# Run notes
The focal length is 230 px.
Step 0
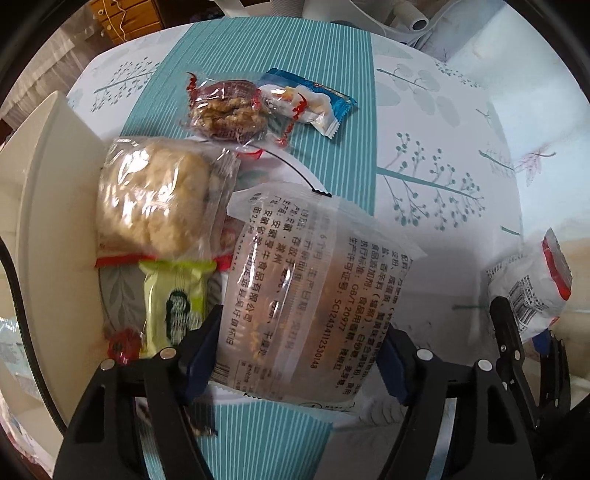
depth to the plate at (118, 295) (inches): 5.5
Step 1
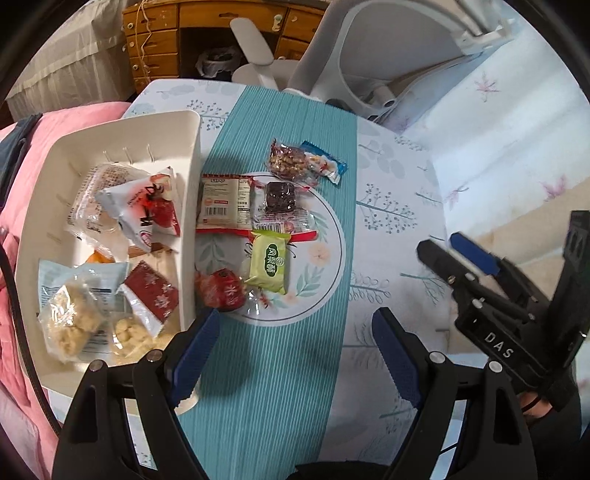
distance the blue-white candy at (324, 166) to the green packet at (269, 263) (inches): 6.5
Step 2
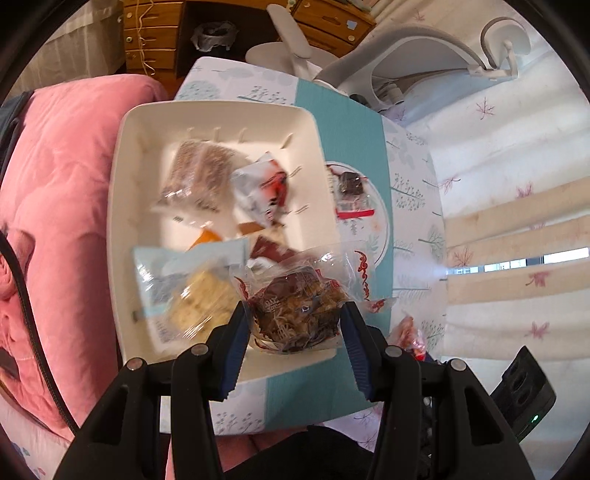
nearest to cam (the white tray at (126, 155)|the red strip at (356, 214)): white tray
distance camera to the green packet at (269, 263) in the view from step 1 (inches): 10.2
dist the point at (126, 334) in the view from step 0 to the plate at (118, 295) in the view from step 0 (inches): 1.5
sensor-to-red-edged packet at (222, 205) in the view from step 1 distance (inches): 10.5
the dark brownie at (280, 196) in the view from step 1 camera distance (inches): 11.3
